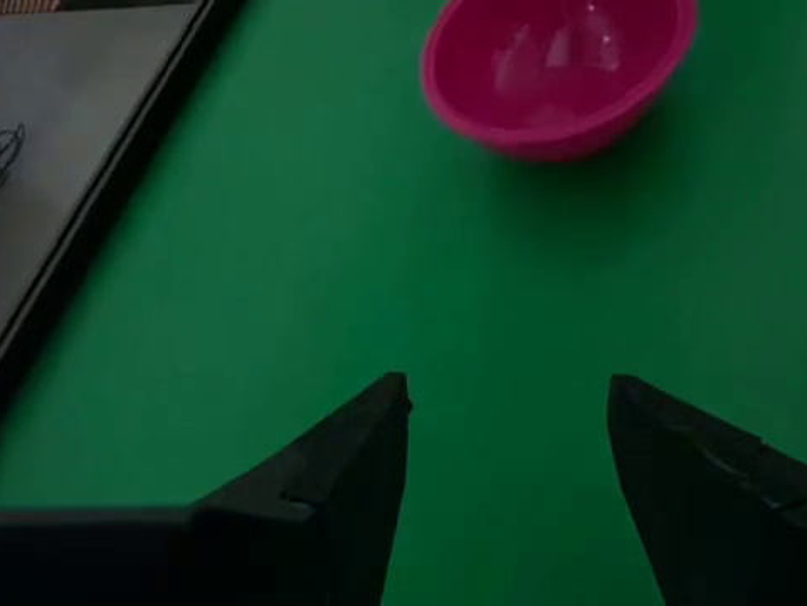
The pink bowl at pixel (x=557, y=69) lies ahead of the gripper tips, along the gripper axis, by eight inches.
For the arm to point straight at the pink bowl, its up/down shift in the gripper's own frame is three inches up.
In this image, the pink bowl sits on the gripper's right.
